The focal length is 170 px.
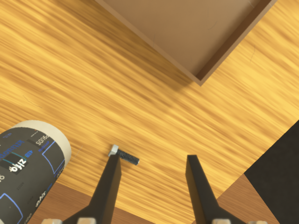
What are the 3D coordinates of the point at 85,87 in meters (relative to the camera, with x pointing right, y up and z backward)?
(-0.058, 0.022, -0.153)

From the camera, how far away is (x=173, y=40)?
0.136 m

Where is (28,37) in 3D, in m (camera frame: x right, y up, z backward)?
(-0.098, 0.060, -0.138)

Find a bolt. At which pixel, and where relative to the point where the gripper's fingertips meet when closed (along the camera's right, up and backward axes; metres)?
(123, 155), offset (-0.028, -0.008, -0.058)

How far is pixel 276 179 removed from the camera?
49.8cm

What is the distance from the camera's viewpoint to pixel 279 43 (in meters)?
0.140

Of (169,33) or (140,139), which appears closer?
(169,33)

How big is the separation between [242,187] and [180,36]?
4.132 ft

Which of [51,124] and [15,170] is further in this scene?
[51,124]

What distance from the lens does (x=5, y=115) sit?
6.43 inches

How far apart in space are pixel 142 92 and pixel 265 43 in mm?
110

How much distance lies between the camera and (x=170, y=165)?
7.31 inches

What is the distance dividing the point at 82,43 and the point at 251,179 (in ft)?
2.122

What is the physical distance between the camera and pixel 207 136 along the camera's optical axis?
0.564ft

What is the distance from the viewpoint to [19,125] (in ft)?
0.510

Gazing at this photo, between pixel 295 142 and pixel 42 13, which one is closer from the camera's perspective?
pixel 42 13

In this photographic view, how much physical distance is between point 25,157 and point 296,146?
64.0 cm

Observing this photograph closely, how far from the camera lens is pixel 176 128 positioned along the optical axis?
0.555 ft
